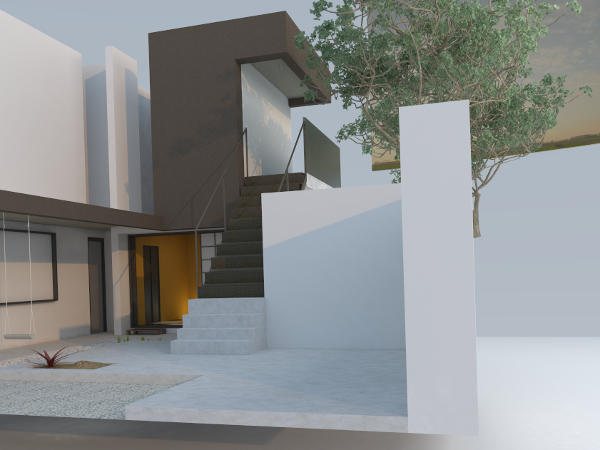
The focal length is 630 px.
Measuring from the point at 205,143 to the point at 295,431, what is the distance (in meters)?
6.34

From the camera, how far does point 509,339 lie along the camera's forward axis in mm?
15845

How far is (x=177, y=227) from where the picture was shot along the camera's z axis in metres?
11.8

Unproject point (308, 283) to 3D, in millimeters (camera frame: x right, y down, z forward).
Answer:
(121, 829, 8899)

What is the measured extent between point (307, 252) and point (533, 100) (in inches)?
389

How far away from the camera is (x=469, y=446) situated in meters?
6.36

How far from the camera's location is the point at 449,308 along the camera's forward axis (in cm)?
447

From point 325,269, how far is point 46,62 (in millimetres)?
7098

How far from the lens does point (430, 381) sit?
14.7 ft

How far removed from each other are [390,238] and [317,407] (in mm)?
4100

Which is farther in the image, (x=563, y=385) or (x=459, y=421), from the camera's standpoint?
(x=563, y=385)

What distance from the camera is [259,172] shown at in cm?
1274

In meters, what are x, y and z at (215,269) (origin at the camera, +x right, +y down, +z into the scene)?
(-1.36, 0.71, 10.02)

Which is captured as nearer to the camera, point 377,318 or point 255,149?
point 377,318

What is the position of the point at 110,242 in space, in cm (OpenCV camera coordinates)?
(-410, 38, 1348)

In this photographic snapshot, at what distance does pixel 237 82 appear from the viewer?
11793 millimetres

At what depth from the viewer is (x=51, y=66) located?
1218 centimetres

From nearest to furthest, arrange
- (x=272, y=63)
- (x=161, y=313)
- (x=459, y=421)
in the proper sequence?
(x=459, y=421)
(x=272, y=63)
(x=161, y=313)

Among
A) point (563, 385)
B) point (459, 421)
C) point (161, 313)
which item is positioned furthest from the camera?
point (161, 313)

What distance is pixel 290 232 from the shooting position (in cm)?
902

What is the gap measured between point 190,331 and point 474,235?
10166 millimetres

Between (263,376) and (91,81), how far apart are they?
31.7 feet

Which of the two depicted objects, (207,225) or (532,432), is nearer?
(532,432)
